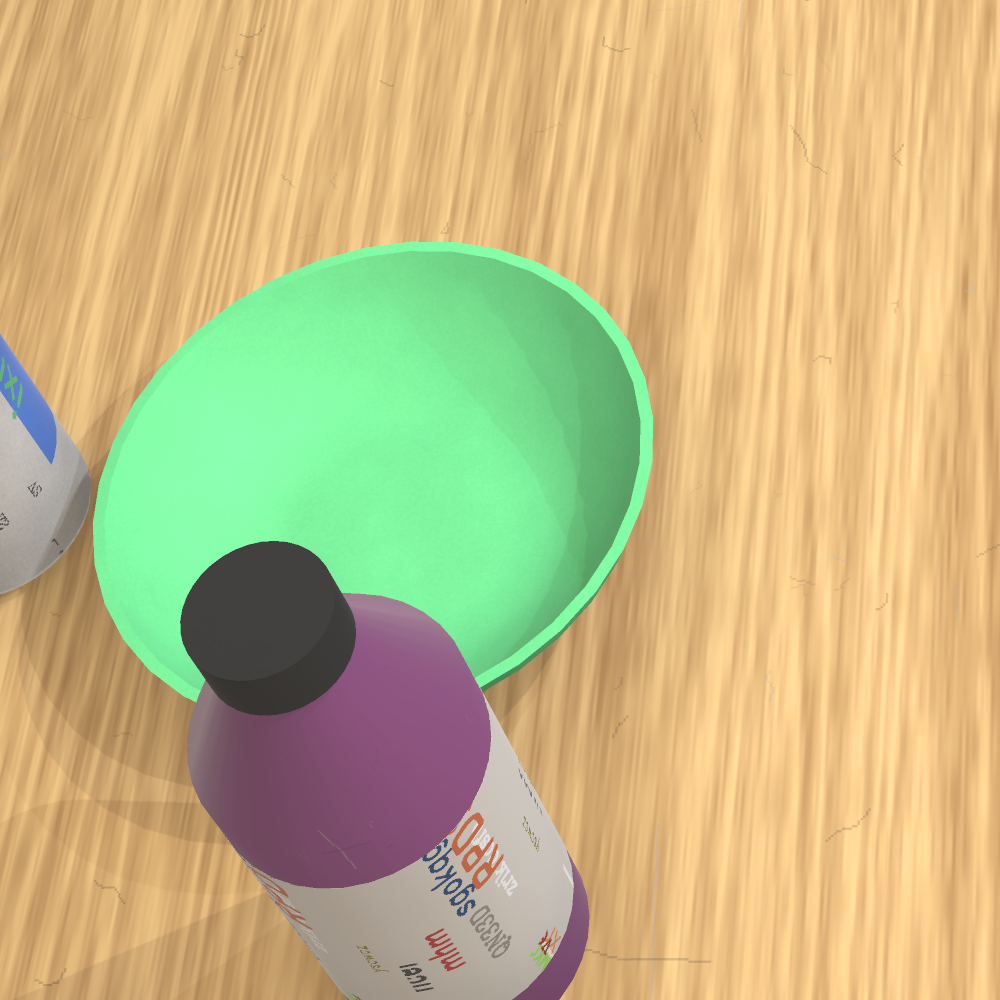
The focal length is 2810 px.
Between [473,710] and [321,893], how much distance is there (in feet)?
0.15

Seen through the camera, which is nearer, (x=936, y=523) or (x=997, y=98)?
(x=936, y=523)

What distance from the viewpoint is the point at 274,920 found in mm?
642

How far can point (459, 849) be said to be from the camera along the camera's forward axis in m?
0.55

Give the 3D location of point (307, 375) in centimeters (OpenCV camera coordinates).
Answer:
(-4.9, -3.2, 71.3)

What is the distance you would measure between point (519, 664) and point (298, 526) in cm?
9.5

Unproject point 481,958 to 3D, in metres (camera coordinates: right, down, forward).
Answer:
(-0.004, 0.095, 0.581)

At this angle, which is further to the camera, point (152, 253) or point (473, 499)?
point (152, 253)

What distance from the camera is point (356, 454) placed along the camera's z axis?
2.315ft

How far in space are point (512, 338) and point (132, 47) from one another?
0.18 metres

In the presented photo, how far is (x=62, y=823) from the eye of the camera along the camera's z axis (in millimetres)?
672

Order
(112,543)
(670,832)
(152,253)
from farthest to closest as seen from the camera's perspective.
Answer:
(152,253) → (112,543) → (670,832)

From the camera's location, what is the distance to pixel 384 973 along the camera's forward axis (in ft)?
1.90

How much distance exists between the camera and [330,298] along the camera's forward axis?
71.0 cm

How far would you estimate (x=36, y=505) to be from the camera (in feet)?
2.29

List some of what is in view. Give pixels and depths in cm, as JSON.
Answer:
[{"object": "bowl", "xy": [387, 450], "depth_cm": 70.4}]

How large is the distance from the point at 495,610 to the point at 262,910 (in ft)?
0.29

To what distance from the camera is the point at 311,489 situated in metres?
0.70
